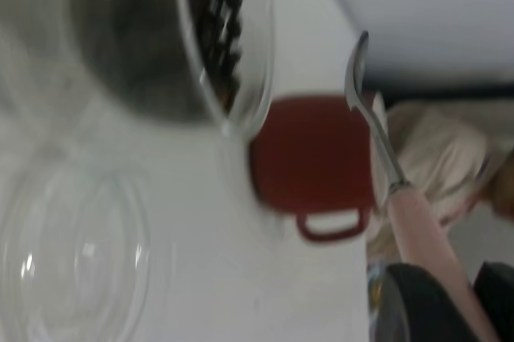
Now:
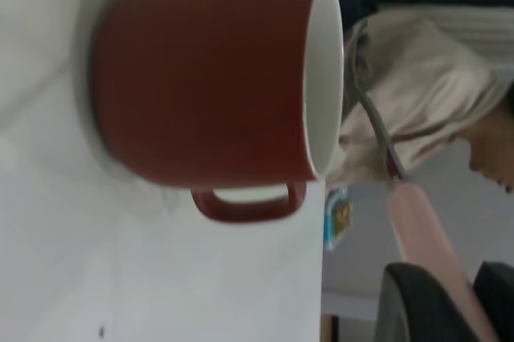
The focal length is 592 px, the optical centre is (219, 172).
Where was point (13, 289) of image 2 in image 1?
[224, 265]
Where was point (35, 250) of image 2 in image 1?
[230, 247]
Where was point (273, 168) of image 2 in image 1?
[351, 195]
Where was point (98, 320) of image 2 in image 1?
[254, 295]
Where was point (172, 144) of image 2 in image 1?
[294, 187]
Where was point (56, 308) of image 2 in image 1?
[239, 282]
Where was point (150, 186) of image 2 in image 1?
[269, 221]
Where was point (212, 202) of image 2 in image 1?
[307, 229]
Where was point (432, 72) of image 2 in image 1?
[439, 145]
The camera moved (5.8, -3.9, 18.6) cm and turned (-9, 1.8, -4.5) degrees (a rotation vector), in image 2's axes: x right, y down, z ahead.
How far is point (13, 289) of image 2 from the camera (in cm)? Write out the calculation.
In image 1: (224, 265)
Lens distortion: small
Without the rotation = (224, 265) rotated by (9, -1.8, 4.5) degrees = (202, 171)
Disparity in x = 202 - 13 = 189 px
Pixels from centre = 202 - 219 = -17 px
Depth = (focal length * move right - pixels from centre * move ahead) / disparity = (592 * 5.8 - (-17) * 18.6) / 189 = (3433.6 - (-316.2)) / 189 = 3749.8 / 189 = 19.8 cm
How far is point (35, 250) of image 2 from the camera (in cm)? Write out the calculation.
In image 1: (230, 247)
Lens distortion: small
Without the rotation = (230, 247) rotated by (9, -1.8, 4.5) degrees = (209, 154)
Disparity in x = 209 - 35 = 174 px
Pixels from centre = 209 - 219 = -10 px
Depth = (focal length * move right - pixels from centre * move ahead) / disparity = (592 * 5.8 - (-10) * 18.6) / 174 = (3433.6 - (-186)) / 174 = 3619.6 / 174 = 20.8 cm
